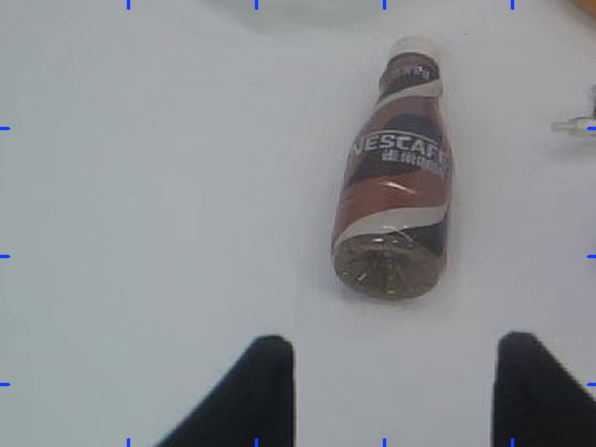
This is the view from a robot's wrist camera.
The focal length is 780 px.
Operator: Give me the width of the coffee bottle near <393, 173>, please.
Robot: Approximately 56 mm.
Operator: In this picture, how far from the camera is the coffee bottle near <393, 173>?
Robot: 386 mm, roughly.
